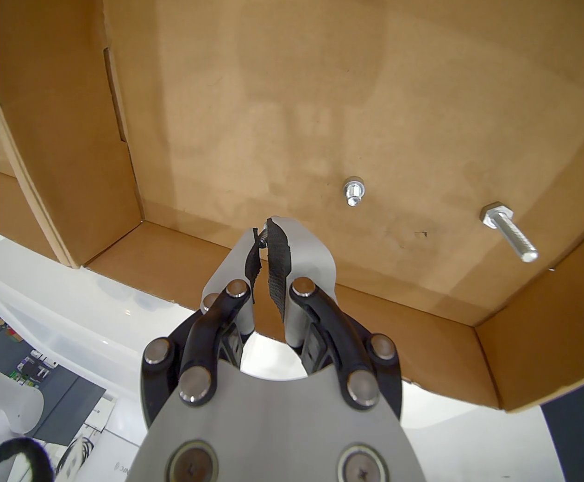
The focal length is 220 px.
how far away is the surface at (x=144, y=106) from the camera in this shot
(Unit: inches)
5 inches
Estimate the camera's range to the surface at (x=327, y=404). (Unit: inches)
2 inches
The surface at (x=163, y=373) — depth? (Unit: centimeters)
6 centimeters
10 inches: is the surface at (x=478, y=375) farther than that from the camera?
Nope
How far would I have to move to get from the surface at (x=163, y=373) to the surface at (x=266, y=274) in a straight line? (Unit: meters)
0.11 meters
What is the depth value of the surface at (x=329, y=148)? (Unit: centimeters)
13 centimeters
